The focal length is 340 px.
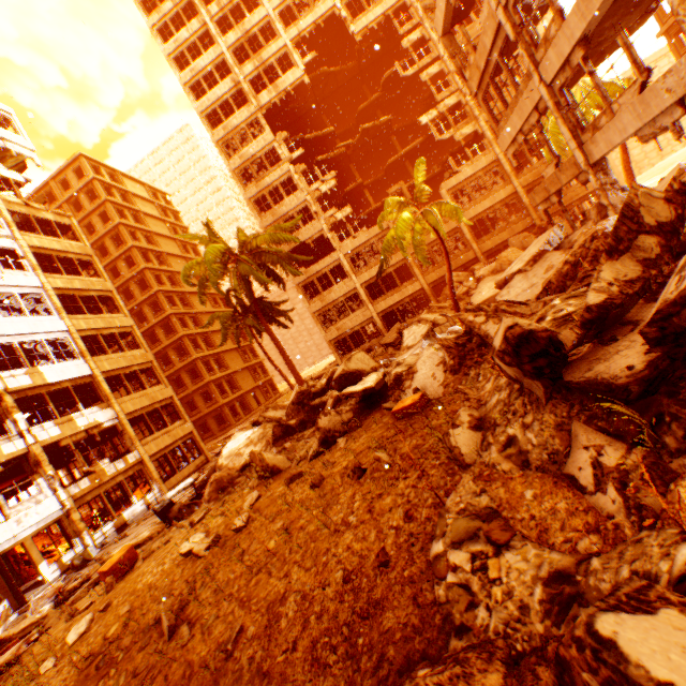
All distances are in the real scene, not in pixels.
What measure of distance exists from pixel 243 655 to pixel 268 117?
38613 millimetres

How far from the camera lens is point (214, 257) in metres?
18.6

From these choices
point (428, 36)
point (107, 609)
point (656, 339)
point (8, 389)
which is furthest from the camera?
point (428, 36)

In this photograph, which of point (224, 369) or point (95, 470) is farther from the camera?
point (224, 369)

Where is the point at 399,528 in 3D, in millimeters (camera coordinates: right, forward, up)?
(609, 3709, -2011)

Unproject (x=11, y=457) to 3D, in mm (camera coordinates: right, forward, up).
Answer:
(-14629, 15125, -5034)

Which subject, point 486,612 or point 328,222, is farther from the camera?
point 328,222

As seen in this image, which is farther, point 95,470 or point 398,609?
point 95,470

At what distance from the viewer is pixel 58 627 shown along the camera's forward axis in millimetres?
7262

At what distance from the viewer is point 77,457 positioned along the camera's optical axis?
17.8 metres

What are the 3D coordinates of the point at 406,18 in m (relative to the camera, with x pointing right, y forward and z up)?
(5.62, 30.25, 28.60)

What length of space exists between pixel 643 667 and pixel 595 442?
1756 mm

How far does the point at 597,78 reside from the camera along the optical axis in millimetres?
9828

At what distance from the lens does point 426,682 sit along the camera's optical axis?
231cm

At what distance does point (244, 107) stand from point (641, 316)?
1444 inches

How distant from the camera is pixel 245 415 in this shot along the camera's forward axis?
43.4m

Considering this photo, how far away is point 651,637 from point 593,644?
230 mm

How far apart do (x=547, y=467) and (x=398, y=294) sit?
27.7 meters

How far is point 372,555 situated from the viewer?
365 cm

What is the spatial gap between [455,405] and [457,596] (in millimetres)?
2592

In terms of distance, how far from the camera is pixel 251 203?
1245 inches

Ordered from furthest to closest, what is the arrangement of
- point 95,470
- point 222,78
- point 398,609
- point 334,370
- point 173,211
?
point 173,211
point 222,78
point 95,470
point 334,370
point 398,609

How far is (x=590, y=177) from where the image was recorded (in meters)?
11.8
